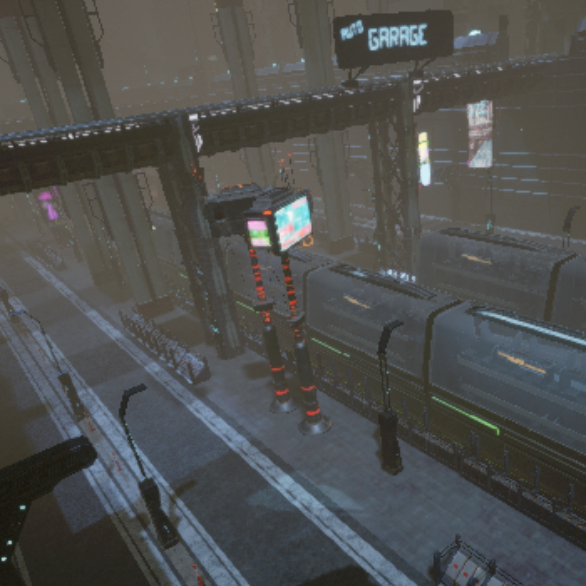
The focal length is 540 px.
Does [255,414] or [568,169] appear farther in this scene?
[568,169]

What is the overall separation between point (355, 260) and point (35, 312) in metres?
23.9

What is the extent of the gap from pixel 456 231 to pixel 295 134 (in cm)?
951

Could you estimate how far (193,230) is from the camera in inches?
1089

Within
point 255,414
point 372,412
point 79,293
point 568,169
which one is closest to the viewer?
point 372,412

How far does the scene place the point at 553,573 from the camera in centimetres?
1328

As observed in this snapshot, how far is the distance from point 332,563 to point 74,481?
38.2 feet

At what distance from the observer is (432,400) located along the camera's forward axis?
65.8 feet

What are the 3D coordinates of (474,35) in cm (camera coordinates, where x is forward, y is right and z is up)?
(4289, 1420, 1946)

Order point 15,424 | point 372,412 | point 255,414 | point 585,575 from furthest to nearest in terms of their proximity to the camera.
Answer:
point 15,424 > point 255,414 > point 372,412 > point 585,575

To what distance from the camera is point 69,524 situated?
62.9 ft

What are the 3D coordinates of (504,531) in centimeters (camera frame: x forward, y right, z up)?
(1498, 651, -732)

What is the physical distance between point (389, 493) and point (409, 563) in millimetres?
3105

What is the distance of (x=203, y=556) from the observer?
650 inches

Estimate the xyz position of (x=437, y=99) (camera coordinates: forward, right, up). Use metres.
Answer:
(32.93, 8.78, 11.30)

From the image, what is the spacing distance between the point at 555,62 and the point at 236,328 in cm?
2815

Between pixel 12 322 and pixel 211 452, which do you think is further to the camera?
pixel 12 322

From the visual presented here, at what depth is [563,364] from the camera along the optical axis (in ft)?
55.1

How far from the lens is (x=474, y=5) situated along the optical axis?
59340 millimetres

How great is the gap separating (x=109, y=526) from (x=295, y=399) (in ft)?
29.9

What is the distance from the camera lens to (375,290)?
24.3m

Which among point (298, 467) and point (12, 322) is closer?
point (298, 467)

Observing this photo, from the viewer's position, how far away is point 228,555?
16357 millimetres
